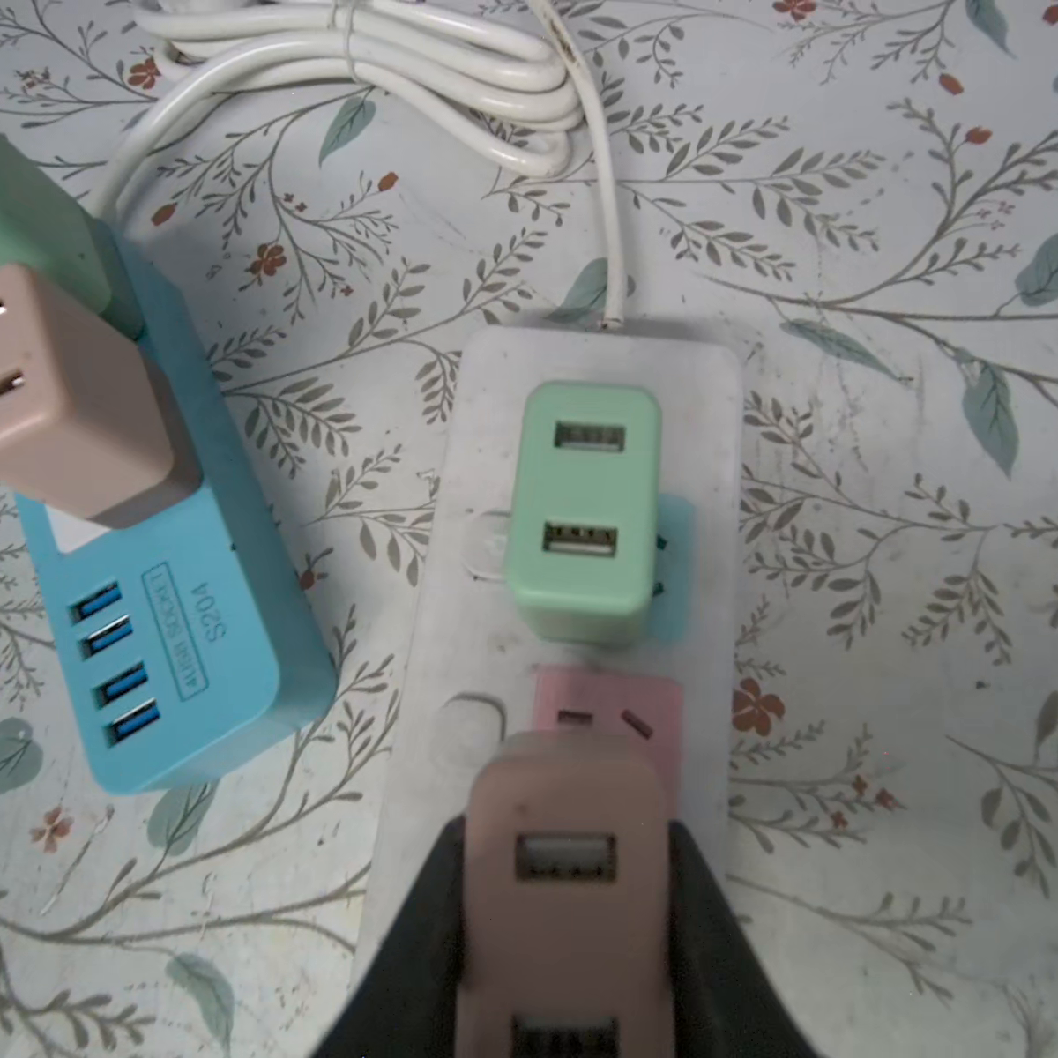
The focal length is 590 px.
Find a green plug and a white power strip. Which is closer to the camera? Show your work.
Green plug: pixel (584, 497), depth ~ 10.3 cm
White power strip: pixel (467, 699), depth ~ 13.9 cm
Comparison: 10.3 < 13.9
Answer: green plug
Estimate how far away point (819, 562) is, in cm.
17.4
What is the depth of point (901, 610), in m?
0.169
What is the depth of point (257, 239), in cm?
21.5
